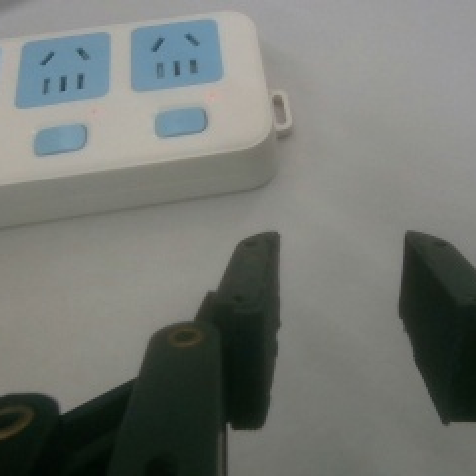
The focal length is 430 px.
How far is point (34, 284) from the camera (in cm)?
15.9
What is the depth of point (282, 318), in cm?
15.4
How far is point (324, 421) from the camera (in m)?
0.14
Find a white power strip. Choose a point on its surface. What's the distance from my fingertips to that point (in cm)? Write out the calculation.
Where the fingertips would meet: pixel (336, 263), depth ≈ 11.2 cm
White power strip: pixel (66, 123), depth ≈ 15.2 cm
Ahead = object depth - fingertip depth = 15.2 - 11.2 = 4.0 cm
Right of the fingertips ≈ -9.3 cm
Down from the fingertips ≈ -4.7 cm
Straight-line distance = √(ahead² + right² + down²) = √(4.0² + (-9.3)² + (-4.7)²) = 11.2 cm
